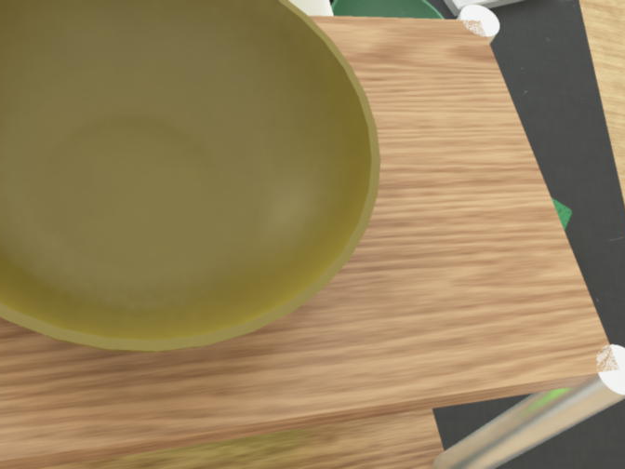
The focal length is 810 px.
(1) Camera-to-bowl at x=133, y=163 range?
Solution: The camera sees the bowl at x=133, y=163 at a depth of 276 mm.
(2) Give me the difference in range between point x=432, y=15 and point x=397, y=97, the first being farther.
Solution: How much farther point x=432, y=15 is than point x=397, y=97 from the camera: 473 mm.
(3) Depth to point x=405, y=303, please.
Solution: The estimated depth of point x=405, y=303 from the camera is 282 mm.
(4) Point x=335, y=72 or point x=551, y=175: which one is nearer the camera?
Solution: Between point x=335, y=72 and point x=551, y=175, the one closer to the camera is point x=335, y=72.
(5) Is the camera more than 400 mm away from point x=403, y=6?
Solution: Yes
(6) I want to know how far point x=286, y=296 is from the camera.
Solution: From the viewpoint of this photo, point x=286, y=296 is 233 mm away.
